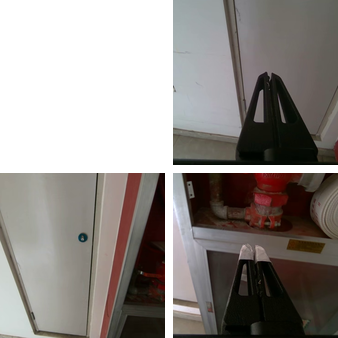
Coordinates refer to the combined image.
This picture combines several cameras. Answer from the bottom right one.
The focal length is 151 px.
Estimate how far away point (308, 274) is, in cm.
46.4
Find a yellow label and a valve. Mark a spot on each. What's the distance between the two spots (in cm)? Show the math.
Yellow label: pixel (305, 245), depth ≈ 39.9 cm
Valve: pixel (269, 195), depth ≈ 37.4 cm
Offset in the image plane ≈ 16.0 cm
Depth offset = 39.9 - 37.4 = 2.5 cm
Distance = sqrt(offset in the image plane^2 + depth offset^2) = sqrt(16.0^2 + 2.5^2) = 16.2 cm
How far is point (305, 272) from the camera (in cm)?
46.1
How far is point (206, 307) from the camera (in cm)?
68.1
